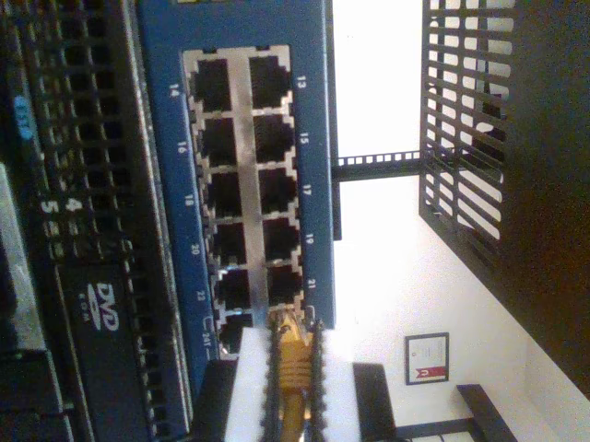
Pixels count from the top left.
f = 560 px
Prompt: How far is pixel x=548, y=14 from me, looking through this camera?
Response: Approx. 314 mm

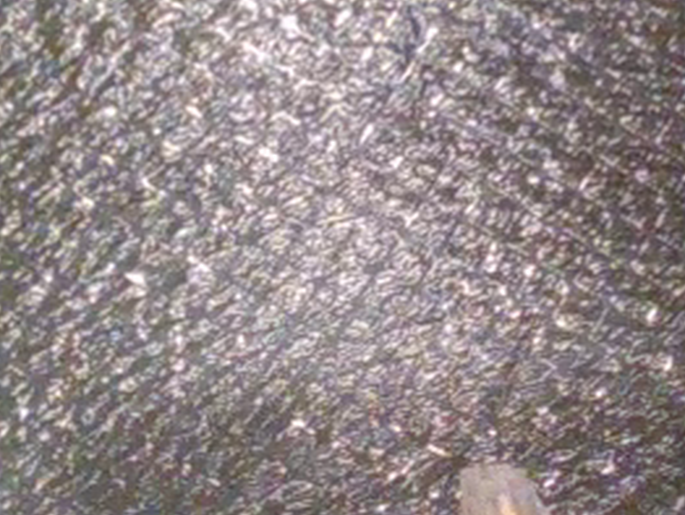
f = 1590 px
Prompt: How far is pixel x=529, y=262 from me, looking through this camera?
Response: Approx. 336 mm

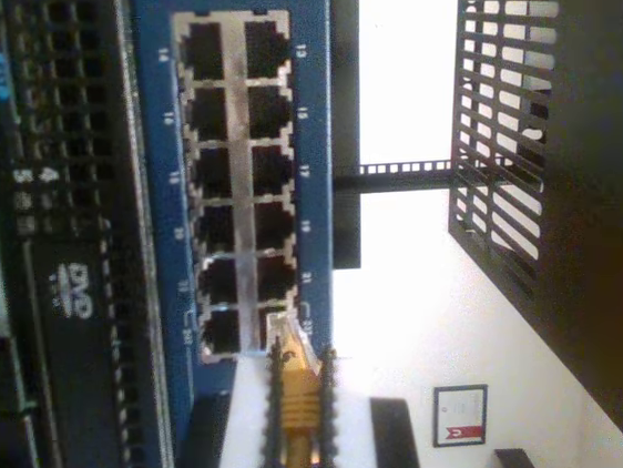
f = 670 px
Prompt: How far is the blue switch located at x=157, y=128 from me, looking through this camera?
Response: Approx. 155 mm

